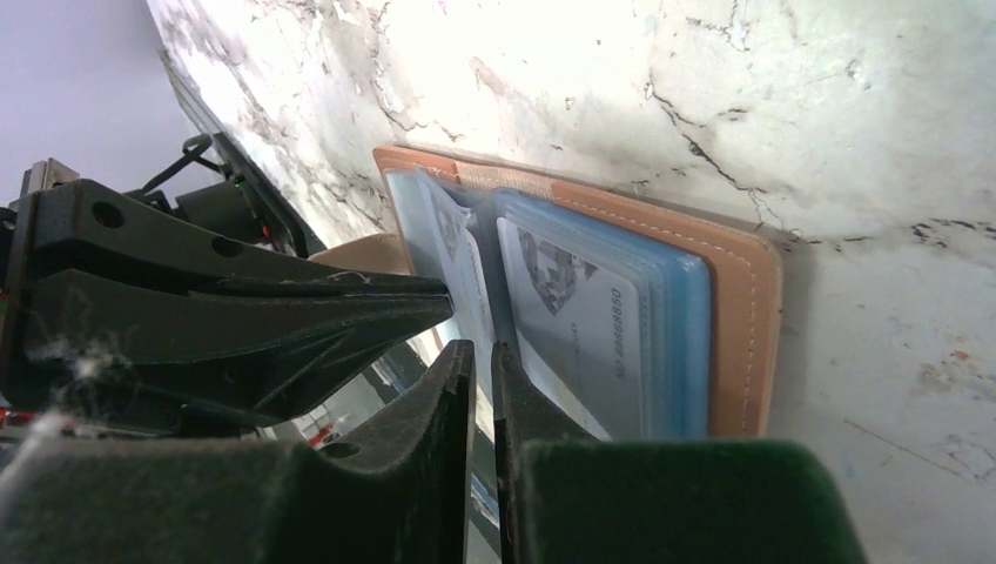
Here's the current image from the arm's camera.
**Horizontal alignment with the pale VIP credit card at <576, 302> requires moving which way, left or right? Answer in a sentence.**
In this image, the pale VIP credit card at <576, 302> sits on the gripper's right.

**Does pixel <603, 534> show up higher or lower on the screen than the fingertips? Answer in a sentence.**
In the frame, pixel <603, 534> appears lower than the fingertips.

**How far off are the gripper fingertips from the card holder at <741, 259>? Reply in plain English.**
Straight-line range from the fingertips to the card holder: 7.9 centimeters.

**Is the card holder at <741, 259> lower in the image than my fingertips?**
No.

